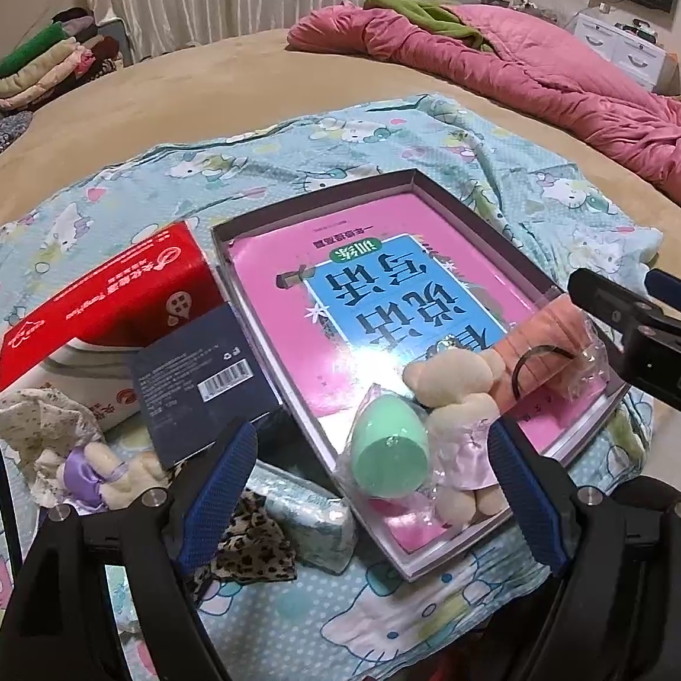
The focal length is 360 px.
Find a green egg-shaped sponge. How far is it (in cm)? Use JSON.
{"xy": [390, 449], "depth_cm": 16.7}
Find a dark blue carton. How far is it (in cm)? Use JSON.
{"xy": [199, 379], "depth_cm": 17.1}
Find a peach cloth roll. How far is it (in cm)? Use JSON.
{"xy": [546, 337], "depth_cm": 20.8}
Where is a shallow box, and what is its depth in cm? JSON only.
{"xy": [414, 179], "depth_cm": 36.9}
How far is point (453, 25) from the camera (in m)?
0.733
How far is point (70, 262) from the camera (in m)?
0.306
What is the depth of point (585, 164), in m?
0.494
